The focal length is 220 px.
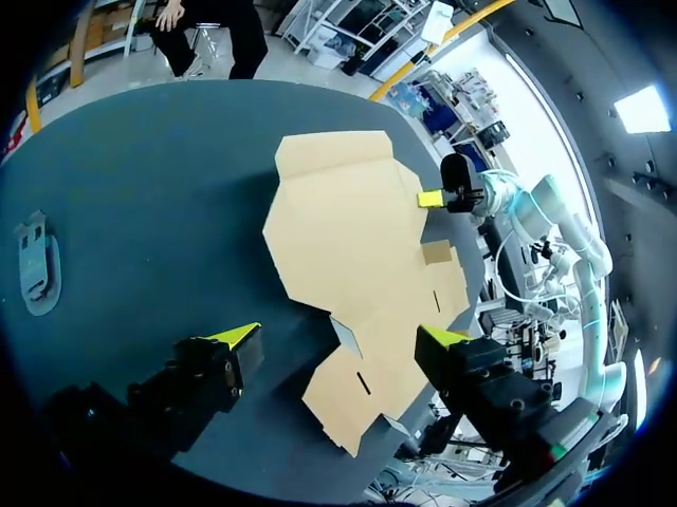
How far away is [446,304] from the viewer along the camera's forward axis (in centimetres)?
38.7

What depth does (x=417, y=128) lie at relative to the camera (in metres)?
3.27

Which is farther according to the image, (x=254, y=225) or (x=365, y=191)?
(x=365, y=191)

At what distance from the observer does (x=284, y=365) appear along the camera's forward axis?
0.20 meters

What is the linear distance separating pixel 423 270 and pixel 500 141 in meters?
4.35

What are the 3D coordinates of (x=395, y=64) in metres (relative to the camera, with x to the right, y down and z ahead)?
(0.958, -3.212, 2.860)

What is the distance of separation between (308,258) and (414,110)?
393.6 cm

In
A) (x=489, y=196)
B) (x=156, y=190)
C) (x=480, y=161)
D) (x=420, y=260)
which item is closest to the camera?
(x=156, y=190)

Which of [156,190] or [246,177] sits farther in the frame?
[246,177]

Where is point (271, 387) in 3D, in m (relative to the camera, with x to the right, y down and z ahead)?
(-0.069, 0.139, 0.183)

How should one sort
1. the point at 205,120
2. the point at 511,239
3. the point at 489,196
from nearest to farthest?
the point at 205,120
the point at 489,196
the point at 511,239

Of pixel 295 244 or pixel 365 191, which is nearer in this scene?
pixel 295 244

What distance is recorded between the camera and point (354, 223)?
9.57 inches

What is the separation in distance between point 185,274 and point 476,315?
195.1cm

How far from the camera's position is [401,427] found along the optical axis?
0.23m

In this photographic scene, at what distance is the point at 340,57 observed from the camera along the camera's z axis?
2.15 m

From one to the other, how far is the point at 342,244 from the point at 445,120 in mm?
4463

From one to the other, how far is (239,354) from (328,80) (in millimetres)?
2910

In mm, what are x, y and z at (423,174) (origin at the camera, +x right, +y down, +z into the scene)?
(234, -206, 577)

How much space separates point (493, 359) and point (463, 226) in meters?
0.69

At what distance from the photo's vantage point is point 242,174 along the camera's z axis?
0.25 m

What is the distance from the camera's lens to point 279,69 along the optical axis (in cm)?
168.6

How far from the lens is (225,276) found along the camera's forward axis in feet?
0.65
